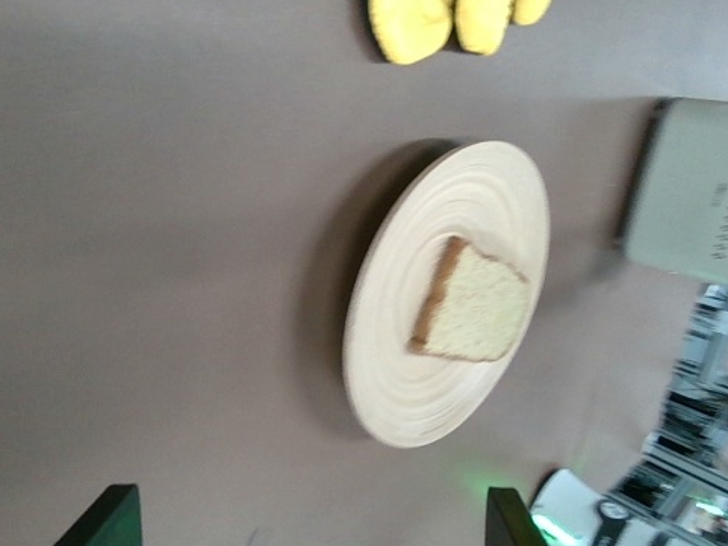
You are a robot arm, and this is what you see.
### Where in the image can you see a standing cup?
I can't answer that: there isn't a standing cup in the photo.

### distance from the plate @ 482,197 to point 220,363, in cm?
29.3 centimetres

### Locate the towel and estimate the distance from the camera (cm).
I can't tell, because I don't see any towel.

